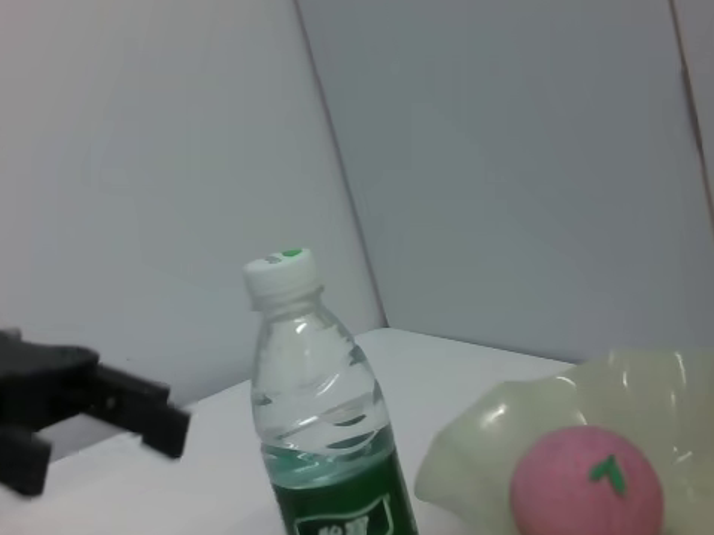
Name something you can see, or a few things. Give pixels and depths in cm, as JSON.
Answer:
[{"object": "bottle", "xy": [325, 450], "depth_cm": 39.1}]

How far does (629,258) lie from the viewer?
0.608 meters

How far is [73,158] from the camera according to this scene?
2.613 ft

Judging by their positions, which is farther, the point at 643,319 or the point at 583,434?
the point at 643,319

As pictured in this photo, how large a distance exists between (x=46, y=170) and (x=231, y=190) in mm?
168

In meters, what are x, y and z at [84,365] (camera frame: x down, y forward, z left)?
(0.042, 0.383, 0.116)

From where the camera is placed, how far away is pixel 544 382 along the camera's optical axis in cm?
52.2

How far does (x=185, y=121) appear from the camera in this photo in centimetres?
83.2

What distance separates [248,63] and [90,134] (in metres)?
0.163

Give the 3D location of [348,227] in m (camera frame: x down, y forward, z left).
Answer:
(-0.040, 0.901, 0.009)

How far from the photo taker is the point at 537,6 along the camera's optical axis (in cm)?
60.5

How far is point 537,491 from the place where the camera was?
41.6 cm

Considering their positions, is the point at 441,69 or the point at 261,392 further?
the point at 441,69

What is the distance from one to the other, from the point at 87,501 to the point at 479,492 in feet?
1.100

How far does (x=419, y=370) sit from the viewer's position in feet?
2.492

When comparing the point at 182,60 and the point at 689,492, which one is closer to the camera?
the point at 689,492

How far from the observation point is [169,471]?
0.675 metres

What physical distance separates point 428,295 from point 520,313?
126 mm
